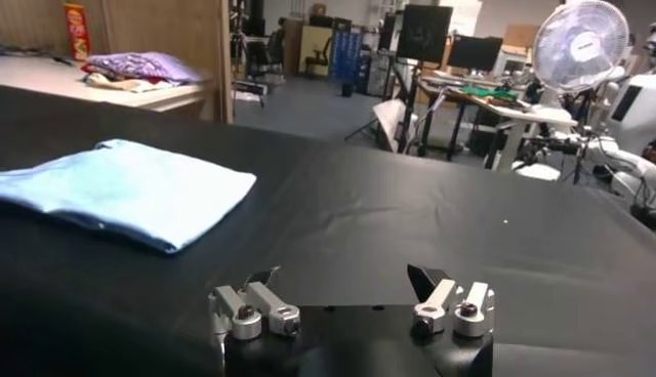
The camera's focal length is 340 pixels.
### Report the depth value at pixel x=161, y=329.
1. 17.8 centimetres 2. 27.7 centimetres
2.

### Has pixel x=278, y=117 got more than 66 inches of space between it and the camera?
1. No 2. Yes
2.

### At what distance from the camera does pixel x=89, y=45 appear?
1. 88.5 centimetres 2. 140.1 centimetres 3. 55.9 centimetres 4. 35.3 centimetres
2.

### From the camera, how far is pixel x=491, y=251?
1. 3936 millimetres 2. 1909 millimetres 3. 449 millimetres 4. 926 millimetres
3.

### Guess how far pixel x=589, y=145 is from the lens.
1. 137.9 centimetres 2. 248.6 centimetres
1.

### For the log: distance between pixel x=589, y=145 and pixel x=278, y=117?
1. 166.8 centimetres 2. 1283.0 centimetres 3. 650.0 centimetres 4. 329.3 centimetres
4.

